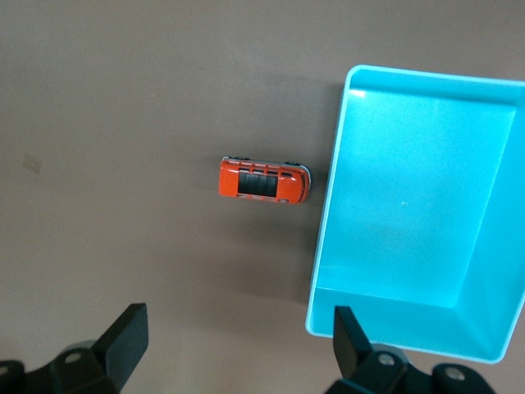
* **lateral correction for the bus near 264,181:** Right
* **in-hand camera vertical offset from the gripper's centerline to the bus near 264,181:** Up: 52 millimeters
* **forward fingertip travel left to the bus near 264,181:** 247 millimeters
